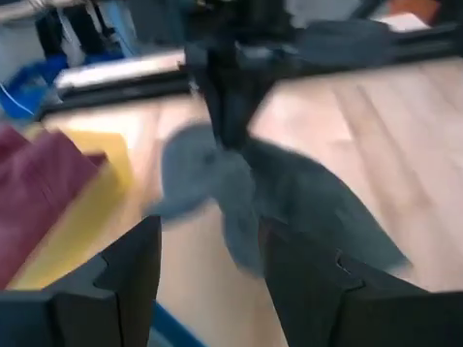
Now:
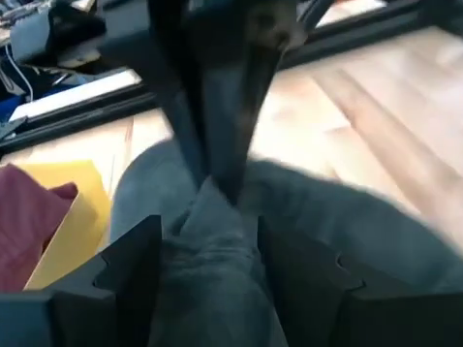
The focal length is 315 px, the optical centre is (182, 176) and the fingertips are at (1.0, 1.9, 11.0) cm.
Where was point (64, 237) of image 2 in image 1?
[92, 197]
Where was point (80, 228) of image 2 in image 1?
[105, 191]
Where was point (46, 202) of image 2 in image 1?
[82, 165]
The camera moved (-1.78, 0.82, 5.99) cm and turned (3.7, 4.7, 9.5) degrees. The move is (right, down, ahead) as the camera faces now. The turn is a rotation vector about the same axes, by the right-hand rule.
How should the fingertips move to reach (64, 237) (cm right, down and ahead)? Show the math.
Same point in image 1: (92, 197)
Lens distortion: small
With the camera's turn undone = (92, 197) rotated by (-3.7, -4.7, -9.5) degrees = (69, 236)
Parallax in x = 69 − 64 = 5 px, too small to triangulate
Depth ≈ 29.3 cm
Right of the camera = (x − centre x) × depth / focal length = (64 − 182) × 29.3 / 315 = -11.0 cm
Down from the camera = (y − centre y) × depth / focal length = (237 − 176) × 29.3 / 315 = 5.7 cm
Offset = (right, down, depth) − fingertips = (-11.0, 5.7, 29.3) − (1.0, 1.9, 11.0) = (-12.0, 3.8, 18.3) cm
Between the fingers? no
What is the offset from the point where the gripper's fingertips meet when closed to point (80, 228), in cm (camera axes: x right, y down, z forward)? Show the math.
Same point in image 1: (105, 191)
Lens distortion: small
With the camera's turn undone = (105, 191) rotated by (-3.7, -4.7, -9.5) degrees = (82, 227)
Parallax in x = 82 − 80 = 2 px, too small to triangulate
Depth ≈ 31.7 cm
Right of the camera = (x − centre x) × depth / focal length = (80 − 182) × 31.7 / 315 = -10.3 cm
Down from the camera = (y − centre y) × depth / focal length = (228 − 176) × 31.7 / 315 = 5.2 cm
Offset = (right, down, depth) − fingertips = (-10.3, 5.2, 31.7) − (1.0, 1.9, 11.0) = (-11.3, 3.3, 20.7) cm
Between the fingers? no
